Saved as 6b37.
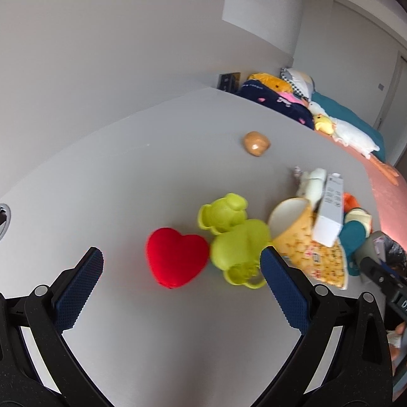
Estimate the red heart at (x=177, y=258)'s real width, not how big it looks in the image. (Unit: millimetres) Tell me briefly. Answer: 46 mm or so.
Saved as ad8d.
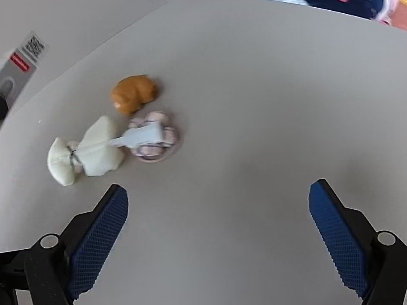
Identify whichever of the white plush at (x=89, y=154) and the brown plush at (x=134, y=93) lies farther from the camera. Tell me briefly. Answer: The brown plush sits farther back.
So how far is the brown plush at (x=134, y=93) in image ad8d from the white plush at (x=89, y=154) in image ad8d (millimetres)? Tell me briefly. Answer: Around 73 mm.
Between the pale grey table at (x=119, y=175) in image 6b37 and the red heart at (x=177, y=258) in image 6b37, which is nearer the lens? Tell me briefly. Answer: The red heart is closer to the camera.
